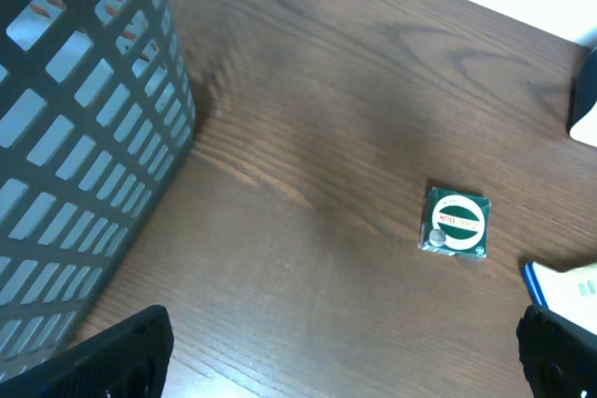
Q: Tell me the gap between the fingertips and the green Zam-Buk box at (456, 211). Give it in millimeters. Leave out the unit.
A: 296
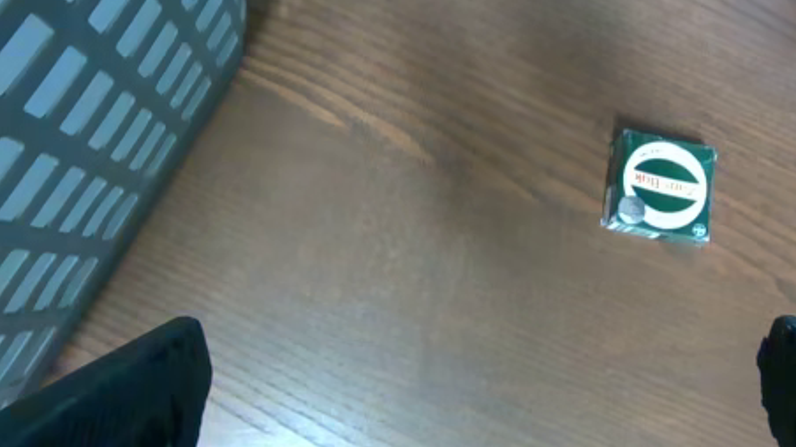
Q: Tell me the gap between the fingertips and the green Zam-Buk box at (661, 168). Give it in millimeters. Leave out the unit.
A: 297
